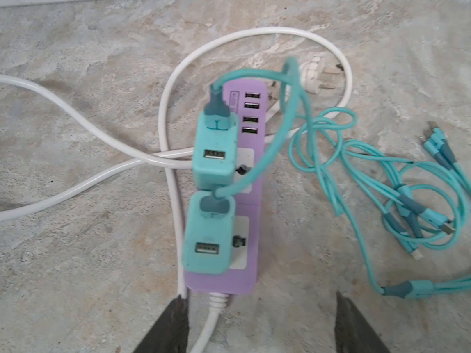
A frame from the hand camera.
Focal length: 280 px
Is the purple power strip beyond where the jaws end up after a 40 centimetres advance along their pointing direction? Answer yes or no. No
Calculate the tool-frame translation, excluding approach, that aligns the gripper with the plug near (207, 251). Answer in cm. 2.7 centimetres to the left, 2.1 centimetres down
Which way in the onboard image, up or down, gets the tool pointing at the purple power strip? Up
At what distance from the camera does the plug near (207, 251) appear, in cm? Approx. 14.8 centimetres
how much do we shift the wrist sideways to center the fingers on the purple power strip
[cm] 1.2 centimetres to the left
